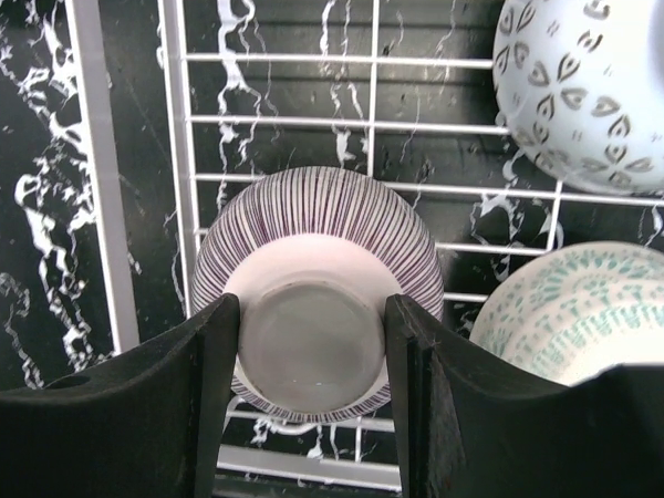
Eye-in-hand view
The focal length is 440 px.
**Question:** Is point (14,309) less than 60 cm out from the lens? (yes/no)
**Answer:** yes

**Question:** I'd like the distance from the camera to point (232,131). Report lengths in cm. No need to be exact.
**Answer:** approximately 24 cm

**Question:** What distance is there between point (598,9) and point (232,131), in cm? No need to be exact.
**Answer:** approximately 18 cm

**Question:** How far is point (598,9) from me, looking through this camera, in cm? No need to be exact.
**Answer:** approximately 13 cm

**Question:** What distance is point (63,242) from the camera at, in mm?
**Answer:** approximately 275 mm

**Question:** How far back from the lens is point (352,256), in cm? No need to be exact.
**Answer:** approximately 15 cm

